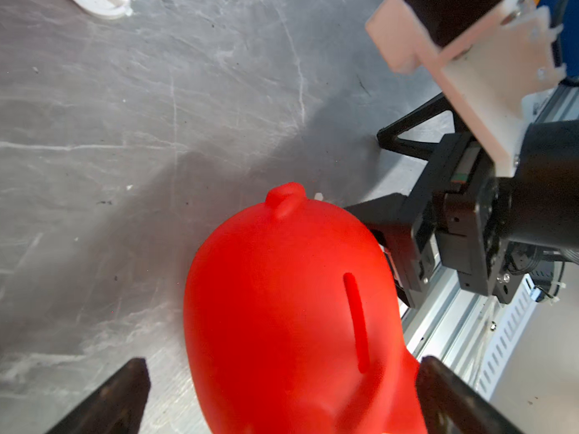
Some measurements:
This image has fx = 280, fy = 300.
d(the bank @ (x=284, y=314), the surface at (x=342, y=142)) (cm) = 17.0
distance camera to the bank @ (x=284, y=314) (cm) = 9.4
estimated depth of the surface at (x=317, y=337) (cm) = 9.3
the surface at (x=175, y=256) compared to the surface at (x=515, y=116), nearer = surface at (x=515, y=116)
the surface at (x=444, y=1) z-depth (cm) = 10.6
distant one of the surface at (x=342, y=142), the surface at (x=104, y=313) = surface at (x=342, y=142)
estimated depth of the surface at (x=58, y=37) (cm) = 14.7
